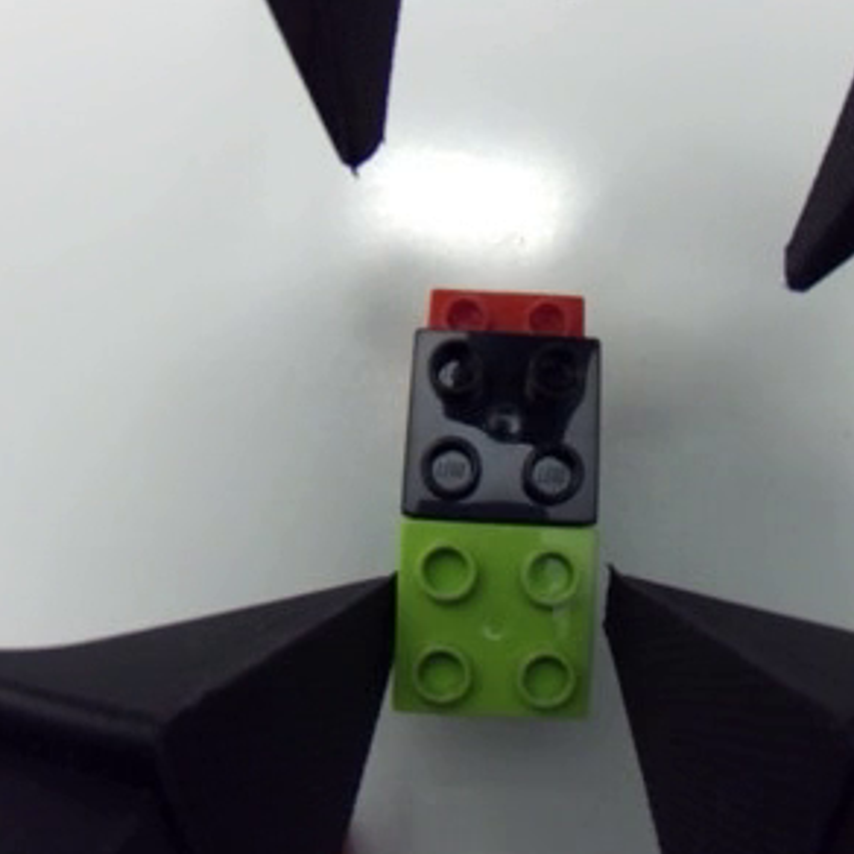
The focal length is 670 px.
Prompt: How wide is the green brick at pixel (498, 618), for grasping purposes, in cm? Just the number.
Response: 2.8

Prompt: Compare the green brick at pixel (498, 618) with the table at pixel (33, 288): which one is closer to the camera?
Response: green brick

